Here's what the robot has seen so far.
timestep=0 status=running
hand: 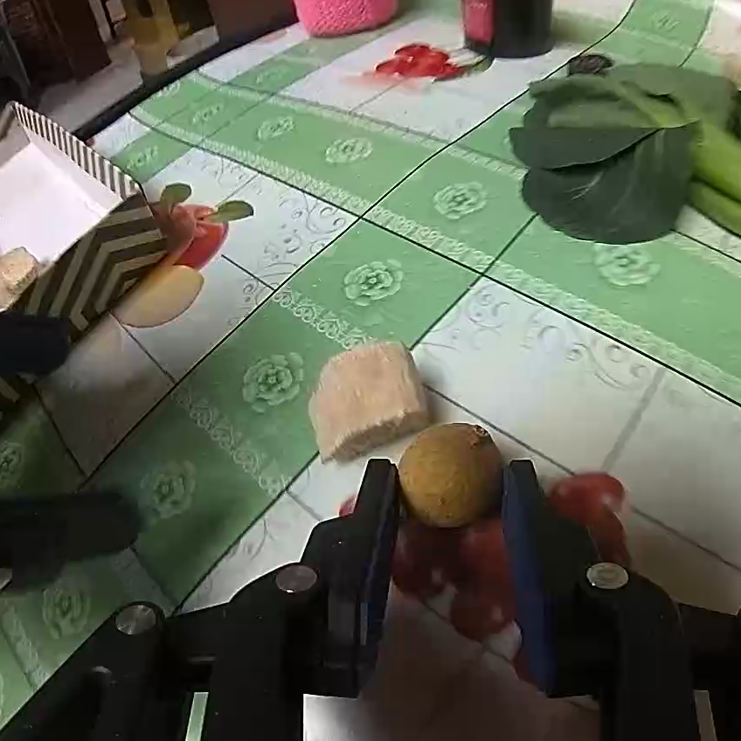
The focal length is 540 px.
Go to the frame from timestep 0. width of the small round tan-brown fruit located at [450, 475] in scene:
23 mm
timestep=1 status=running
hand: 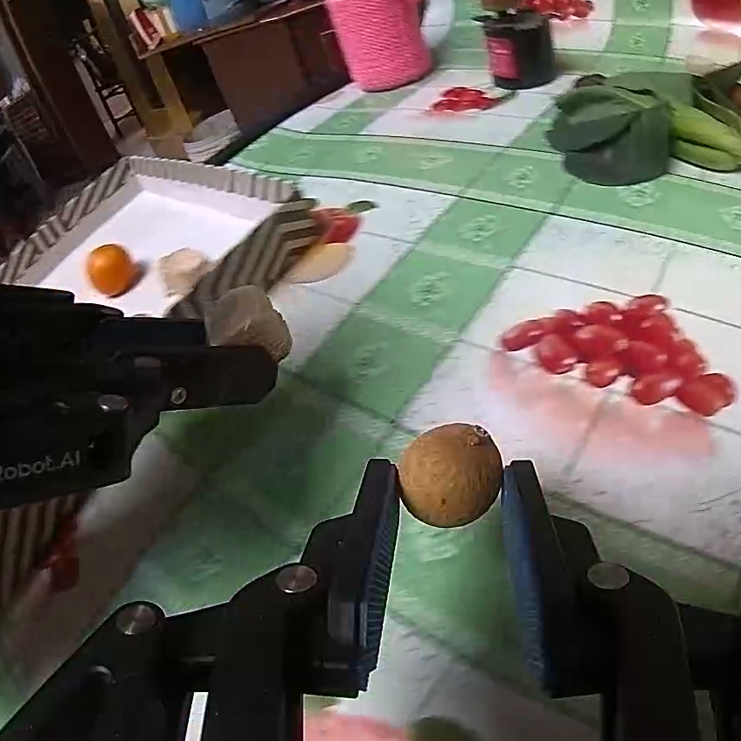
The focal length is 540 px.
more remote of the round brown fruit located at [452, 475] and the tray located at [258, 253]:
the tray
